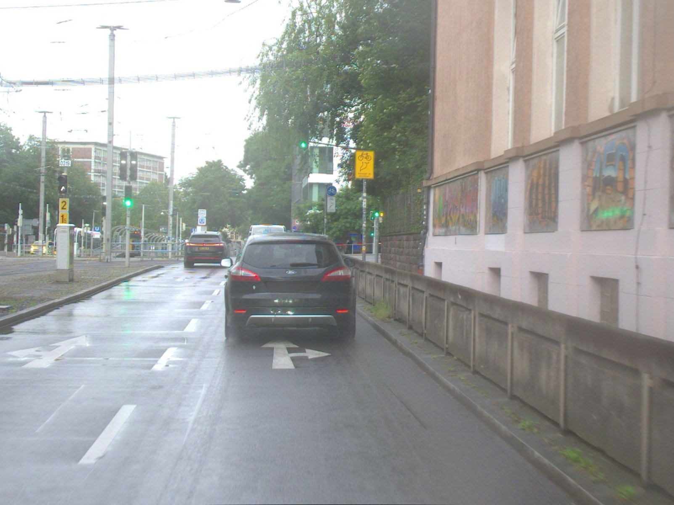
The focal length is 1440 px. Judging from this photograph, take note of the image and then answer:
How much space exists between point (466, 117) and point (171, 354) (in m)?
16.4

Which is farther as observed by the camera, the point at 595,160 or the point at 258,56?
the point at 258,56

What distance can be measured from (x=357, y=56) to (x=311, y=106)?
2.45 m

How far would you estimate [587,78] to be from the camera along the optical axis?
19.5 metres

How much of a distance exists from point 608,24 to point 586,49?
23.0 inches

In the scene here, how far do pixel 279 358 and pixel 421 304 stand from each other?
371cm

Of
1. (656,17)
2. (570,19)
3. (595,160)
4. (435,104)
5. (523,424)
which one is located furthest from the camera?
(435,104)

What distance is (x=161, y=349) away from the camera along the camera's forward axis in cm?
1777

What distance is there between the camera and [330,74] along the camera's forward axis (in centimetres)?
5295

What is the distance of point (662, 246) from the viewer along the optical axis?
600 inches

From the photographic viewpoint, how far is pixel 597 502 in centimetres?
767

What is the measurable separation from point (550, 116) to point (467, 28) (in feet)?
32.0

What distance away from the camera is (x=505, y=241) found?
26.6 m

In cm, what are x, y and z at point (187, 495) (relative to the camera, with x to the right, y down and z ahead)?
(-86, 139, 828)

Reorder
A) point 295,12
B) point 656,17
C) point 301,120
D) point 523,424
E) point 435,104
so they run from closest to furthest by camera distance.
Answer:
point 523,424 → point 656,17 → point 435,104 → point 301,120 → point 295,12

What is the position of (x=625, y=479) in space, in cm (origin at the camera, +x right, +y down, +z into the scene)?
(162, 127, 814)

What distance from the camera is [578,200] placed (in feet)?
65.0

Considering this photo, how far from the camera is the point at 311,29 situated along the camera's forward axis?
54949 millimetres

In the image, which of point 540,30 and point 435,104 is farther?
point 435,104

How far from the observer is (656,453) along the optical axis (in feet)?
25.2

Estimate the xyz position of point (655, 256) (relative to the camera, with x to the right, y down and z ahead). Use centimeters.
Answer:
(339, 4, 1543)

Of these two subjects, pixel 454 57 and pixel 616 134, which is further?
pixel 454 57

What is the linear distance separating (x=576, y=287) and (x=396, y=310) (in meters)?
4.36
